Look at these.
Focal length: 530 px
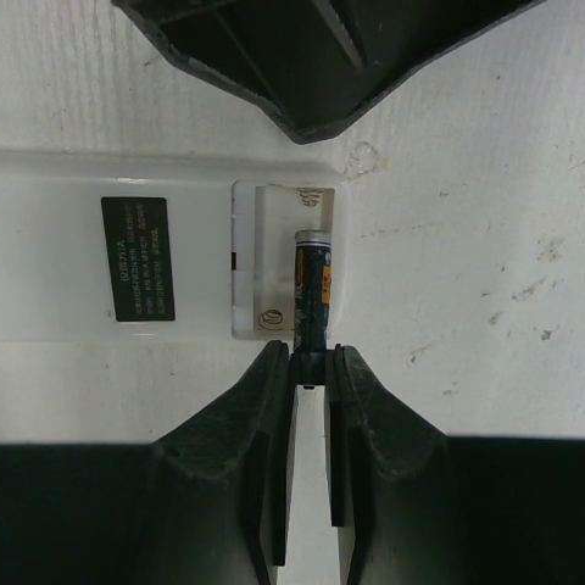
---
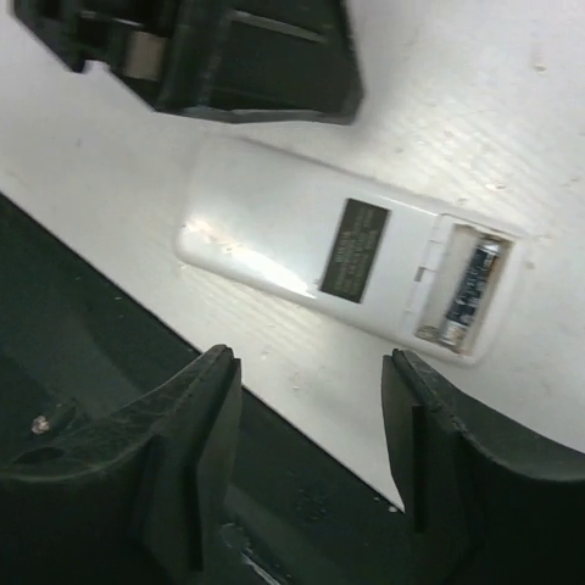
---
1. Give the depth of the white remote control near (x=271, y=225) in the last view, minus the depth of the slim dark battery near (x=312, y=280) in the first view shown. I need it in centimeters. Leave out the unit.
6.6
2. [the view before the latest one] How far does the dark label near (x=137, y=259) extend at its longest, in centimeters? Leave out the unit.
3.6
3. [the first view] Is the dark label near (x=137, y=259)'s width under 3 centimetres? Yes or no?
Yes
